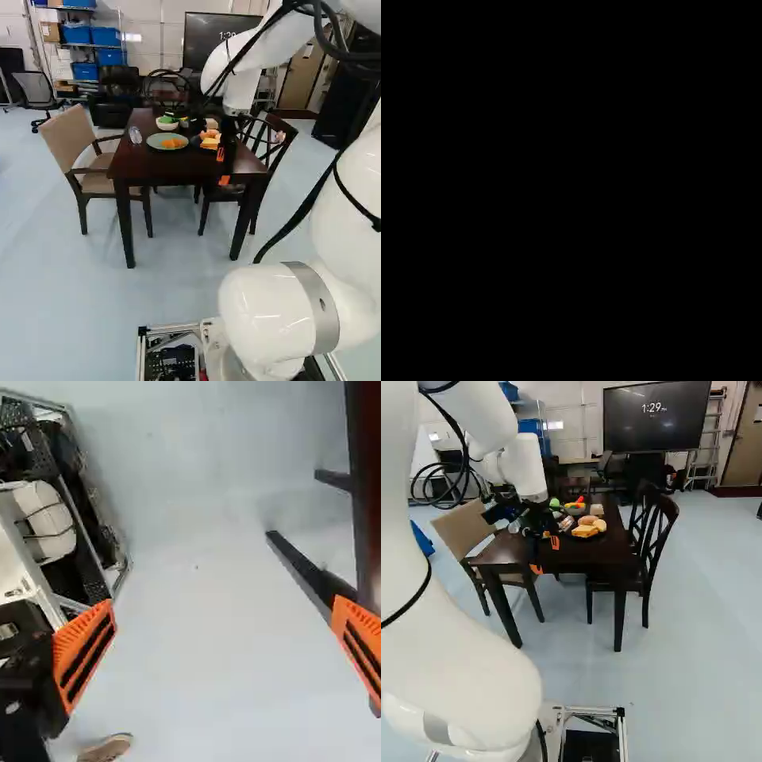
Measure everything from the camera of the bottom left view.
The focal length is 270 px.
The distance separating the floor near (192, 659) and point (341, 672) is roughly 72.2 cm.
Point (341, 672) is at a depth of 127.9 cm.
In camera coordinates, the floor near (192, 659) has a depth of 125.9 cm.
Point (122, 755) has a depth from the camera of 151.0 cm.
